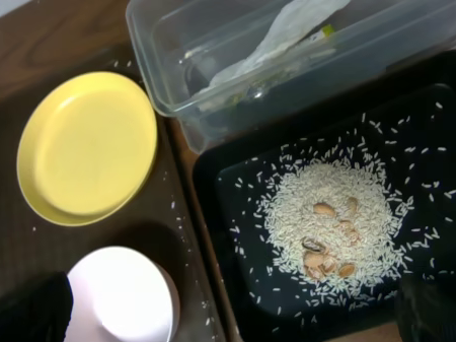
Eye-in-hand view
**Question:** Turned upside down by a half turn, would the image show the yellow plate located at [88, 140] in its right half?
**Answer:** yes

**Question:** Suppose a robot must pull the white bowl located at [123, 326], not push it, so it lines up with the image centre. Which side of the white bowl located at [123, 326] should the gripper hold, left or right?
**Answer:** right

